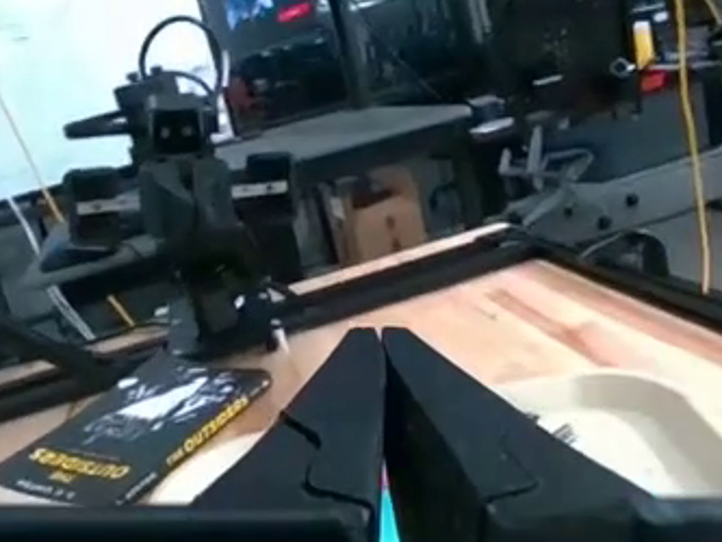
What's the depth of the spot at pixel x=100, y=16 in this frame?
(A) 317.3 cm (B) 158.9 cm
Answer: (A) 317.3 cm
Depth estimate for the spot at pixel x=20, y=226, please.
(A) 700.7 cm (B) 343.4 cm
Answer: (B) 343.4 cm
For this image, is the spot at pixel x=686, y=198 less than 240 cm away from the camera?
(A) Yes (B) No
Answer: (B) No
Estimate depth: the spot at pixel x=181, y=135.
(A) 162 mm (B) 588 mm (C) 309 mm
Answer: (B) 588 mm
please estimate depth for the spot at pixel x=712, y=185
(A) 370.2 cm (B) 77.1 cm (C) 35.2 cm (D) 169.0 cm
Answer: (A) 370.2 cm
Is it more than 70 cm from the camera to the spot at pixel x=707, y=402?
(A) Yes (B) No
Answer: (B) No
